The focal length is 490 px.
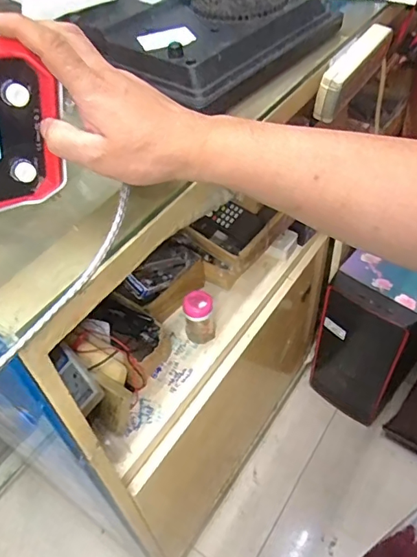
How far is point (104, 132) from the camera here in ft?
1.161

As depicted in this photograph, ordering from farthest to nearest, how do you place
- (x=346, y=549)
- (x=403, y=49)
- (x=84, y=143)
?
1. (x=346, y=549)
2. (x=403, y=49)
3. (x=84, y=143)

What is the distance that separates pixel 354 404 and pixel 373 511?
237 mm

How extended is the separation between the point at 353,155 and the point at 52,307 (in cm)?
24.2

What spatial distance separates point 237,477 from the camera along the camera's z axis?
114.9cm

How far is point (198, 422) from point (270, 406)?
0.195m

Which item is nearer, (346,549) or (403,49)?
(403,49)

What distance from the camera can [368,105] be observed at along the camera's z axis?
1097mm

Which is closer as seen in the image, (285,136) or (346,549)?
(285,136)

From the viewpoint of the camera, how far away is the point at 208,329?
0.752 meters

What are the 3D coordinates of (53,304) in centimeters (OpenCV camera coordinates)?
(-11.3, 1.8, 35.5)

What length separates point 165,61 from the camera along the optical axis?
52.0 cm

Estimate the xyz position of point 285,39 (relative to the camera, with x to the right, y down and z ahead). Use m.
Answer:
(0.094, -0.291, 0.583)

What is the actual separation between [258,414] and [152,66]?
2.865 feet

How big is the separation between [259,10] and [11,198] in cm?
39.1

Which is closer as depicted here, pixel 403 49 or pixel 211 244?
pixel 211 244

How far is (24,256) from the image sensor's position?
586 millimetres

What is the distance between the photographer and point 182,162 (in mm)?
361

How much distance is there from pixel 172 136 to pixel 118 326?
1.396 ft

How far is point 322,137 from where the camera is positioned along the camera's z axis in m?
0.359

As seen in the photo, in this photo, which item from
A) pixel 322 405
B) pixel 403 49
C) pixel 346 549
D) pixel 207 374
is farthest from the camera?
pixel 322 405

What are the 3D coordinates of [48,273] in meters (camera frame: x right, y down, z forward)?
(-0.127, -0.004, 0.387)

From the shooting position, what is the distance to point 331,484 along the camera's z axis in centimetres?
113.2
